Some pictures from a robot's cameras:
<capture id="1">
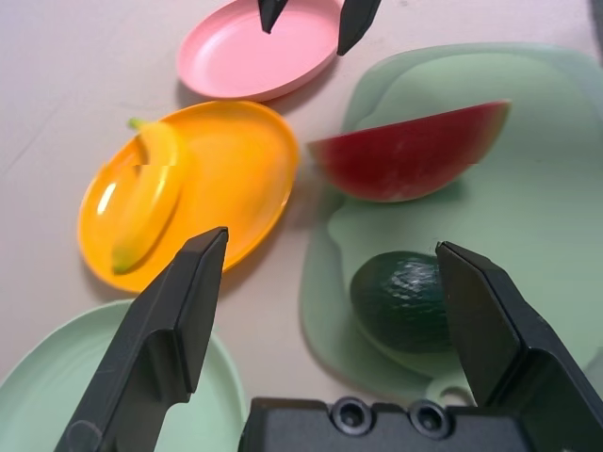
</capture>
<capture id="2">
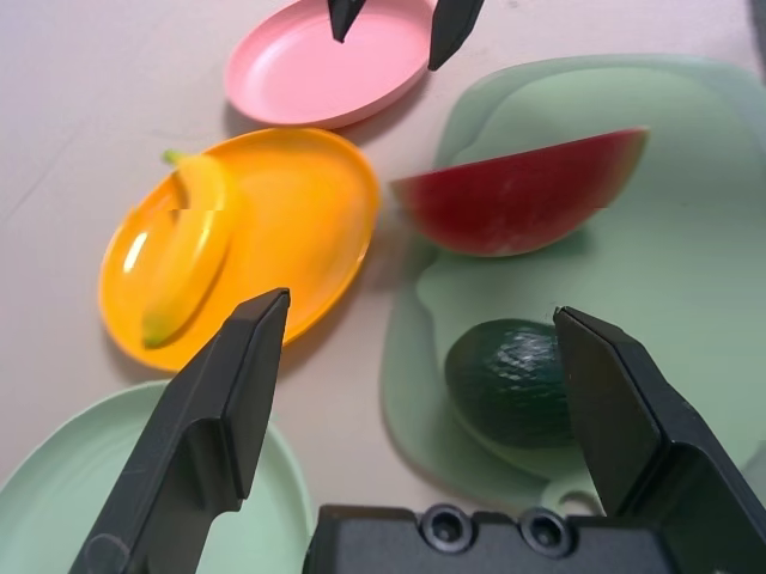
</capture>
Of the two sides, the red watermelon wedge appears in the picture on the right.
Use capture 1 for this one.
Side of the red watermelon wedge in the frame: right.
